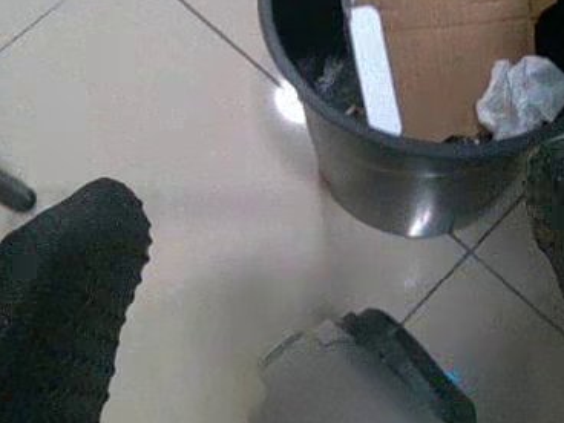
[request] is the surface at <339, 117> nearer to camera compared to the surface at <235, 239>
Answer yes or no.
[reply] Yes.
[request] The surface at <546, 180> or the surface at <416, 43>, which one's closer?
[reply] surface at <546, 180>
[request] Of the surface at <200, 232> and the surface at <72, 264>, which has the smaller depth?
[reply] surface at <72, 264>
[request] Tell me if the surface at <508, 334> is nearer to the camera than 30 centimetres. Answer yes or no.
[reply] No.
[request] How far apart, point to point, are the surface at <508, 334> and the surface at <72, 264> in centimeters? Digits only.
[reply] 57.4
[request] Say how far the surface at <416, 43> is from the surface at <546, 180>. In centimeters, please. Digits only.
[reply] 42.8
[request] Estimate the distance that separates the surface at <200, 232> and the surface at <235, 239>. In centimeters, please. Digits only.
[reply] 3.8
